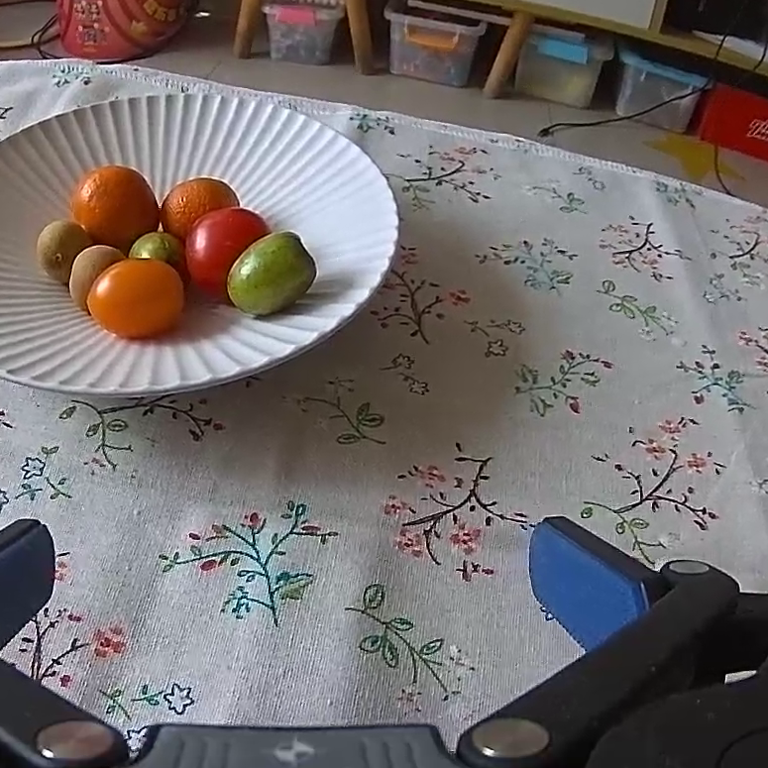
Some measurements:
Input: To centre the red tomato located at (228, 231) by extending the frame, which side should I extend, left or right?
A) right
B) left
Output: B
Input: Picture this frame reflected across its vertical center line. On which side of the orange tomato located at (140, 298), right or left, does the green fruit located at (273, 275) land?
A) left
B) right
Output: A
Input: Would pulling the orange tomato located at (140, 298) to the right bring it closer to the centre of the photo?
A) no
B) yes
Output: B
